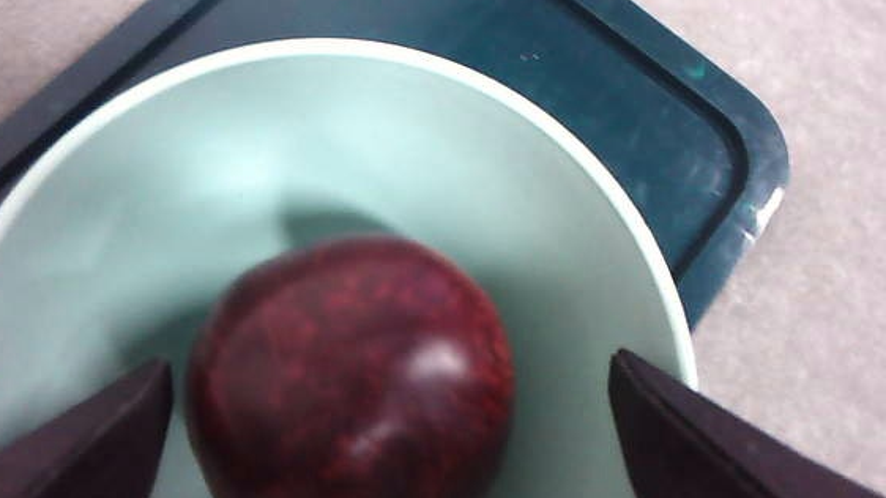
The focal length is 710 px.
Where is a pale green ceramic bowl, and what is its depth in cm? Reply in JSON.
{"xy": [68, 232], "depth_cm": 12.6}
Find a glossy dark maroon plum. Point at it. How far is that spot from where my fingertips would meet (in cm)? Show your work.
Where the fingertips would meet: pixel (399, 374), depth ≈ 12.3 cm
Glossy dark maroon plum: pixel (350, 419), depth ≈ 10.8 cm
Ahead = object depth - fingertip depth = 10.8 - 12.3 = -1.5 cm
Right of the fingertips ≈ -0.7 cm
Down from the fingertips ≈ 0.3 cm
Total distance = sqrt(ahead^2 + right^2 + down^2) = sqrt((-1.5)^2 + (-0.7)^2 + 0.3^2) = 1.7 cm
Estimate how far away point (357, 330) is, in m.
0.114
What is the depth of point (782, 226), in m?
0.200
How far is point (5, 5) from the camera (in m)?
0.195
